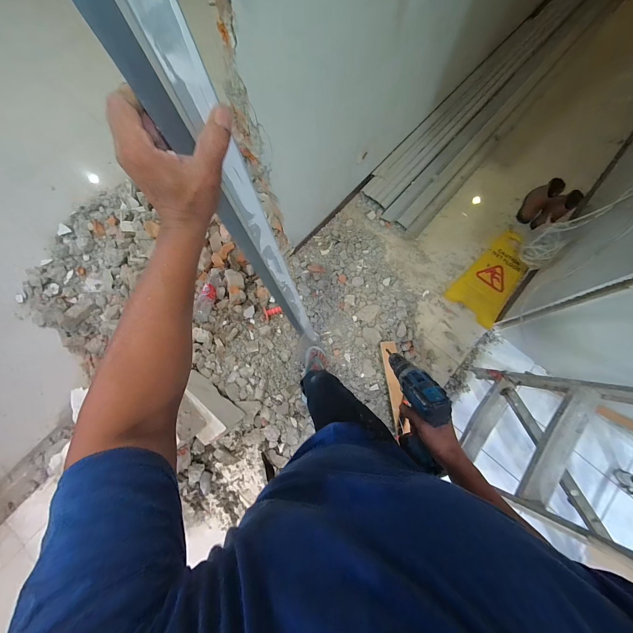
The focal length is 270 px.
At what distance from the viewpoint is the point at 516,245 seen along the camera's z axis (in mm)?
1702

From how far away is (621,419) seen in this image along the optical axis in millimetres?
949

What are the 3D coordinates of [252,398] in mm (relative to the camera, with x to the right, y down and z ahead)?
(-321, 408, 1344)

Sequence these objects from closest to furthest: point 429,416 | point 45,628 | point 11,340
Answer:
point 45,628 → point 429,416 → point 11,340

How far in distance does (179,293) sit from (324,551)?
0.893ft

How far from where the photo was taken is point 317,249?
1561 millimetres

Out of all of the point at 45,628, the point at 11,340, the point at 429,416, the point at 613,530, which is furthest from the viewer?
the point at 11,340

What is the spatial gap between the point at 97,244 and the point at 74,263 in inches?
6.44

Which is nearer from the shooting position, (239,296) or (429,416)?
(429,416)

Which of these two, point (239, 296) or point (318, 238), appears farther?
point (318, 238)

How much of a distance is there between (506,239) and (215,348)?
1900 millimetres

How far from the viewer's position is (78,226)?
5.300 ft

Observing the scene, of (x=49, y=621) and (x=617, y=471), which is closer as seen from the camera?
(x=49, y=621)

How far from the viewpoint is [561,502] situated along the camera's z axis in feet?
4.126

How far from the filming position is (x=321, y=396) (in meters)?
0.841

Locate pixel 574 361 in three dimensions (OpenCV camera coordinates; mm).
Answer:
(1282, 225, 1343)

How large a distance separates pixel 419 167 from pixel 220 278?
1404mm

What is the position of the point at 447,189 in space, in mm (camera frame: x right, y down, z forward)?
(851, -828, 1757)

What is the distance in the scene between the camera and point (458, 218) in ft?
5.459

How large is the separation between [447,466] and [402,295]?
1163 mm

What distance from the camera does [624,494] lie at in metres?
1.310

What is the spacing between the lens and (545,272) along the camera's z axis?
141.8 cm

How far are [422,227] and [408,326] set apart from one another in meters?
0.664
